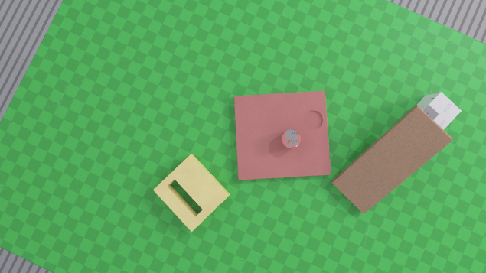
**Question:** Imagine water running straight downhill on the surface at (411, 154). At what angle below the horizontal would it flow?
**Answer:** 23 deg

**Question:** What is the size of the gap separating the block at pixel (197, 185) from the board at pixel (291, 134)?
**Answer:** 1.0 inches

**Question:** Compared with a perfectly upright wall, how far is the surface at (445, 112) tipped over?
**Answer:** 90 deg

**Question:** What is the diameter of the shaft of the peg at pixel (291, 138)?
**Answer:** 1.1 inches

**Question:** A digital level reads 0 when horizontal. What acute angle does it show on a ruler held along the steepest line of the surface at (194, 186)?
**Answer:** 0 deg

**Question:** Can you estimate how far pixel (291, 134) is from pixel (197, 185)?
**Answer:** 6.5 inches

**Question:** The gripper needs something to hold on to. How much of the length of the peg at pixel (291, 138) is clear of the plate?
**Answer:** 0.9 inches

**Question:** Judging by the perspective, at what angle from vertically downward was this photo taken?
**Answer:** 3 deg

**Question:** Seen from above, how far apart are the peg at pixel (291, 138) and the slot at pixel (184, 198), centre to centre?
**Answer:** 7.3 inches

